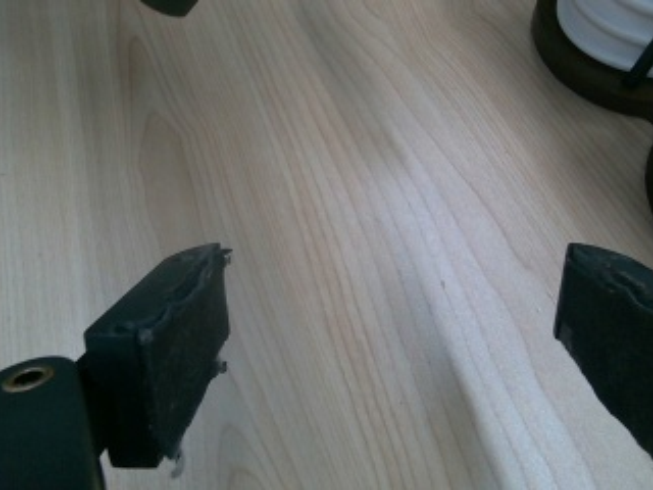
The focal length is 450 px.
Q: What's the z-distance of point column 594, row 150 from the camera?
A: 18.7 cm
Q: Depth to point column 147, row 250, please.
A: 19.8 cm
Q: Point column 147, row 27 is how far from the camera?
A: 25.8 cm
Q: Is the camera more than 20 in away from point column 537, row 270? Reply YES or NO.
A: NO
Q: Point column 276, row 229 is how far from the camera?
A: 19.3 cm
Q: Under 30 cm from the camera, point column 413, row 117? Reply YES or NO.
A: YES
